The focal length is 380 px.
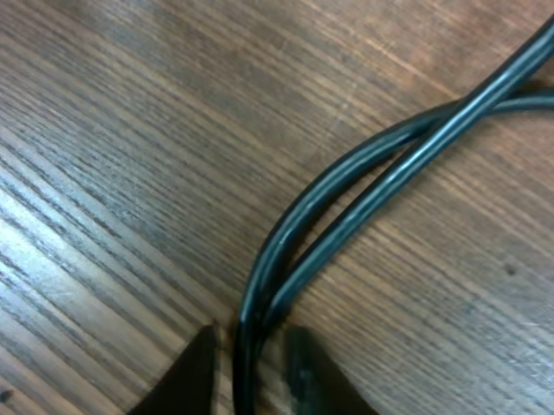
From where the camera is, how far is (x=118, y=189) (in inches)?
3.87

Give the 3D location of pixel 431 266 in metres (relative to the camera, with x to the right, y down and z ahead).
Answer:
(0.038, 0.015, 0.094)

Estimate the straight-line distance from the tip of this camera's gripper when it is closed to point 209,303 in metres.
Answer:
0.016

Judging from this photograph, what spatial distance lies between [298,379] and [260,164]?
0.171ft

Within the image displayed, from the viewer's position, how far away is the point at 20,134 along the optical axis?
0.099 metres

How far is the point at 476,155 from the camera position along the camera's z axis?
9.1 cm

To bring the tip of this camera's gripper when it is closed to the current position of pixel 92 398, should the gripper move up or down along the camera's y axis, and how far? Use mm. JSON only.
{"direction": "down", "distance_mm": 21}

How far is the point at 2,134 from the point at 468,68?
0.400ft

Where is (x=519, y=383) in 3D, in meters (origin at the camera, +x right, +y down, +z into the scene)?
(0.060, 0.044, 0.095)

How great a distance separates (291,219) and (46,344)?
0.262 feet

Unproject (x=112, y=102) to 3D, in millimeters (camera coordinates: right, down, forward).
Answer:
(-43, -28, 96)

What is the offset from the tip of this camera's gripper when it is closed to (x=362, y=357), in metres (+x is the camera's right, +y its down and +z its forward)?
(0.027, 0.004, 0.003)

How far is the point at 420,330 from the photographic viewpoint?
0.096 meters

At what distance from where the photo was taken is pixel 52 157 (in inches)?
3.89

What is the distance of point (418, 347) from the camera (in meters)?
0.096

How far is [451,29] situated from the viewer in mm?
89

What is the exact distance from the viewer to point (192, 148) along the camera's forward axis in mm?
96

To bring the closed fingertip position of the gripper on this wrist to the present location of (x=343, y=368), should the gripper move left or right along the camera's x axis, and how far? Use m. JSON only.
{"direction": "right", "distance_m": 0.022}

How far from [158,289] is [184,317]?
0.010 m

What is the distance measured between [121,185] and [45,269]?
0.111 ft

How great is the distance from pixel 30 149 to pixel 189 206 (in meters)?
0.048

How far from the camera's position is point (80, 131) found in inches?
3.84
